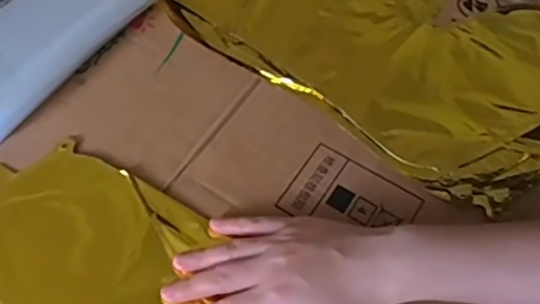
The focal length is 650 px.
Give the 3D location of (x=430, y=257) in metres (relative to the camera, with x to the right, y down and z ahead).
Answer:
(0.101, 0.066, 0.414)

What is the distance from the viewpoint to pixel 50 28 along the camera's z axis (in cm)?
57.6

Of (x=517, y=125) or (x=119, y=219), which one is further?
(x=517, y=125)

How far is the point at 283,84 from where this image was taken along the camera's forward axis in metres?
0.543

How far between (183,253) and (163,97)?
0.471 feet

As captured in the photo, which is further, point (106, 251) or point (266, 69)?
point (266, 69)

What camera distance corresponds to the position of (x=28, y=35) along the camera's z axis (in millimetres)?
570

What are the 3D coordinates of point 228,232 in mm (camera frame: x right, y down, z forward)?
(-30, 57, 464)

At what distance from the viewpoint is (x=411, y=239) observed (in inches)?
16.76

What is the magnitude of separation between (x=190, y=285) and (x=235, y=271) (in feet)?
0.107

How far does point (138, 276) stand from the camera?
18.09 inches

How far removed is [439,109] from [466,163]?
5.2 cm

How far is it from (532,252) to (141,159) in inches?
11.36

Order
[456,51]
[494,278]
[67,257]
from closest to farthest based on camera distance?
[494,278] → [67,257] → [456,51]

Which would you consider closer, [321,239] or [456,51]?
[321,239]

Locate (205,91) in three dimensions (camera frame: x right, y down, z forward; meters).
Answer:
(-0.055, -0.051, 0.541)

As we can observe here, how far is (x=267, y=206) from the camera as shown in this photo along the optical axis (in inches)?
19.25

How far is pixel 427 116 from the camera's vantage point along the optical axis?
1.757 ft

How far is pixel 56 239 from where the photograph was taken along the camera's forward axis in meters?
0.473

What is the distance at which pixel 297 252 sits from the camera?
0.429 meters

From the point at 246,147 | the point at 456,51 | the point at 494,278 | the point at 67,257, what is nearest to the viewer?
the point at 494,278

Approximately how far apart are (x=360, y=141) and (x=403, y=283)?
0.136 metres

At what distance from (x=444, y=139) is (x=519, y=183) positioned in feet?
0.210
